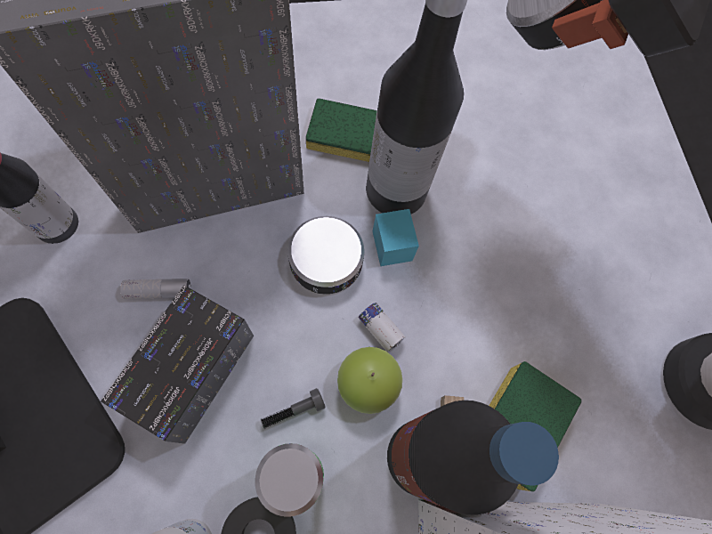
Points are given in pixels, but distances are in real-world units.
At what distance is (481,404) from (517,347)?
23.1 cm

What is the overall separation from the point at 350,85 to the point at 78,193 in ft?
1.20

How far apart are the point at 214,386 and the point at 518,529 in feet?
1.08

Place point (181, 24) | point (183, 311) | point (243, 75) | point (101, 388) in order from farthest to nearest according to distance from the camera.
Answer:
point (101, 388) > point (183, 311) > point (243, 75) > point (181, 24)

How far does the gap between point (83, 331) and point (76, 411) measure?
3.40 inches

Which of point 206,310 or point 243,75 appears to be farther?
point 206,310

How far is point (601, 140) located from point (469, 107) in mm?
178

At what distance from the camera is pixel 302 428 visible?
0.55 m

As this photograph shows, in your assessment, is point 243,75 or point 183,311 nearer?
point 243,75

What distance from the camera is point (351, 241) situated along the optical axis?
58.6 cm

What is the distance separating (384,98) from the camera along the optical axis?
0.47m

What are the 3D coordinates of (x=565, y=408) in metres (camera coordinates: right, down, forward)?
(0.211, 0.143, 0.530)

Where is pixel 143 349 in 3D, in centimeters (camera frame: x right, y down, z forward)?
(-19.9, 7.7, 49.4)

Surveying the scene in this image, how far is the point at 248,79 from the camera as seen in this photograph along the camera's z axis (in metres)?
0.43

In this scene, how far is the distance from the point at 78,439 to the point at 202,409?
0.12 m

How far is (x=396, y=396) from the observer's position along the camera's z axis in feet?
1.71

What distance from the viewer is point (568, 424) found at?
0.52m

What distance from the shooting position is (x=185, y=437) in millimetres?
525

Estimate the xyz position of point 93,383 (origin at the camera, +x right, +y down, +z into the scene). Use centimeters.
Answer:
(-27.6, 12.2, 55.2)

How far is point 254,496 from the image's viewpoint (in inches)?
20.58

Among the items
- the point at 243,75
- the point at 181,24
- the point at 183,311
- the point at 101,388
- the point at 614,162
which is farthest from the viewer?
the point at 614,162

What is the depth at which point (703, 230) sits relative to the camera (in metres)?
0.66

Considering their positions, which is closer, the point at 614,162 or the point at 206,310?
the point at 206,310
